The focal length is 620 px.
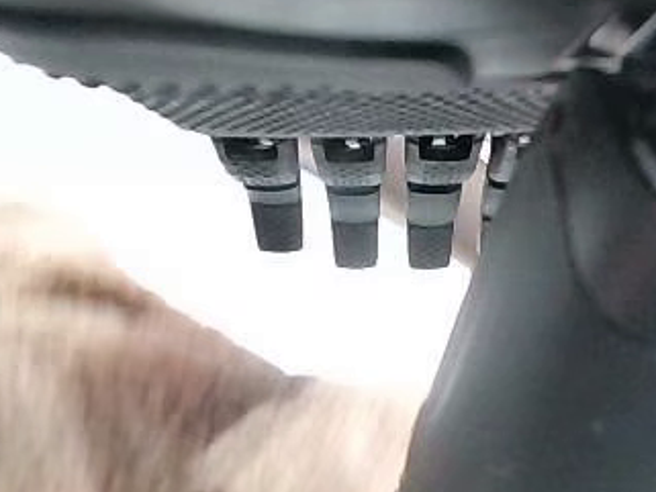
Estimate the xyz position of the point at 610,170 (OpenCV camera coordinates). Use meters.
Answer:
(0.024, -0.006, 0.051)

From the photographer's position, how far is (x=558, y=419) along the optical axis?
59 millimetres

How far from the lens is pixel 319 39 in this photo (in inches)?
2.26

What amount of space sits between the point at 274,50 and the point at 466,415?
4.3 cm

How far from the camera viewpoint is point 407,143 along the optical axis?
125 millimetres

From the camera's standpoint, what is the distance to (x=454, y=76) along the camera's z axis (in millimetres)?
62

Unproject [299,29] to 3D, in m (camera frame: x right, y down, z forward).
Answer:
(-0.002, -0.019, 0.056)

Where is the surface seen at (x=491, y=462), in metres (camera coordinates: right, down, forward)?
(0.018, 0.024, 0.065)

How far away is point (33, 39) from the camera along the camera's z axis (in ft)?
0.193

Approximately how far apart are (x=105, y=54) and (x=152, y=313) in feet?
0.287

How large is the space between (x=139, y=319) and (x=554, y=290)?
103mm

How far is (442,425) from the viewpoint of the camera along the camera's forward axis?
0.072 meters

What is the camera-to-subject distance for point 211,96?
0.071 metres

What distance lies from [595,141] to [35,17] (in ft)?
0.160

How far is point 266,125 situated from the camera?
82mm

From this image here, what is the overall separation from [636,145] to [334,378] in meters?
0.096

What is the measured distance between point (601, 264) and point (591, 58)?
0.063 ft

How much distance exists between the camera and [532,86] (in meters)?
0.063
